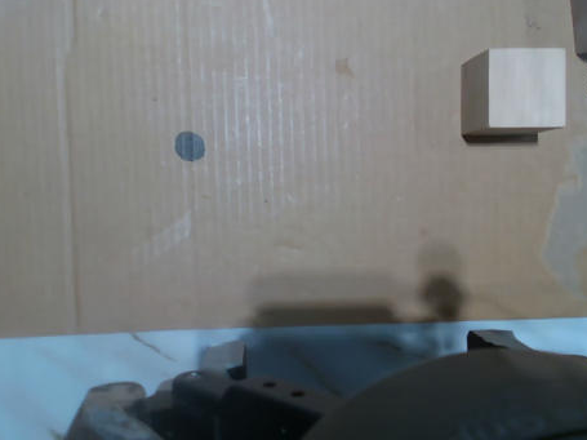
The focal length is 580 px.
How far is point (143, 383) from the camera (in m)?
0.423
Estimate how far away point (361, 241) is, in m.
0.421
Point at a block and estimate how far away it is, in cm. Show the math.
Position in the image: (514, 78)
Endpoints: (514, 48), (514, 133)
Size in the image = 133 − 48 = 85 px
True size ≈ 5.3 cm
Depth = focal length × true size / size in the image = 580 × 5.3 / 85 = 36.2 cm
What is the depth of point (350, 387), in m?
0.421
